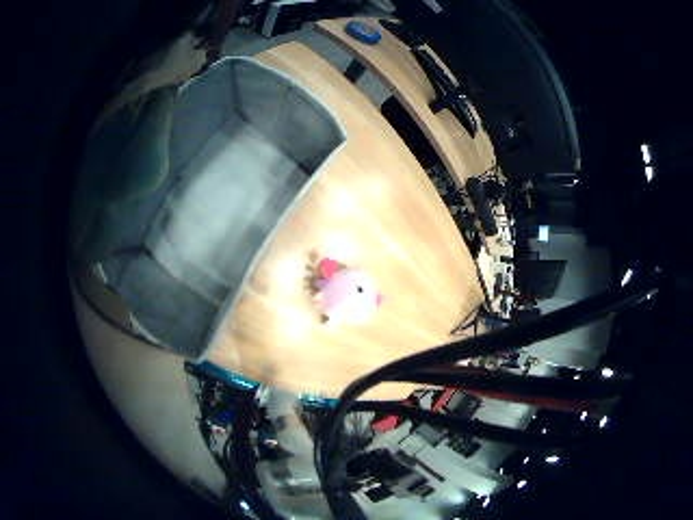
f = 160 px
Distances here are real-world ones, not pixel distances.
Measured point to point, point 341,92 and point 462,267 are 795mm apart.
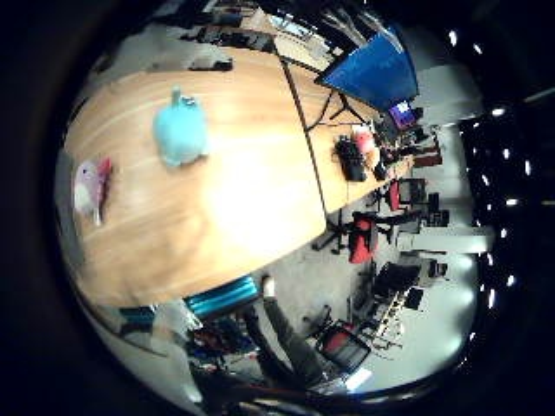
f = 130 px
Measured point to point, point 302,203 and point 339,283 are 1840mm apart.
